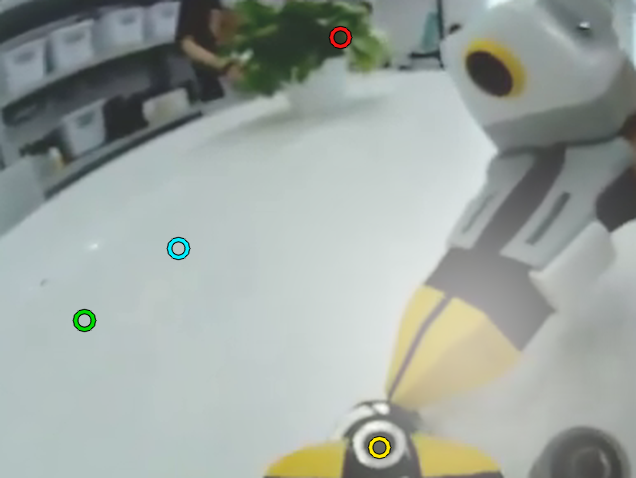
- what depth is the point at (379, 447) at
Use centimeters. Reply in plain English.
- The point at (379, 447) appears at a camera distance of 10.8 centimeters.
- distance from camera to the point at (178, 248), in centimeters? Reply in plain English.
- The camera is separated from the point at (178, 248) by 32.3 centimeters.
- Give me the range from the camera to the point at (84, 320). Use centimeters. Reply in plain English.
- The point at (84, 320) lies at roughly 25.4 centimeters from the camera.
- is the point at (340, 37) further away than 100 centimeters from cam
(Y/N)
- N
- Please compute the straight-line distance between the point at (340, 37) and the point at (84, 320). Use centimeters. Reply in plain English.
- Measured in 3D, the distance from the point at (340, 37) to the point at (84, 320) is 65.6 centimeters.
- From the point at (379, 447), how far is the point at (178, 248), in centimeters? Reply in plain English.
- A string stretched from the point at (379, 447) to the point at (178, 248) would measure 27.4 centimeters.
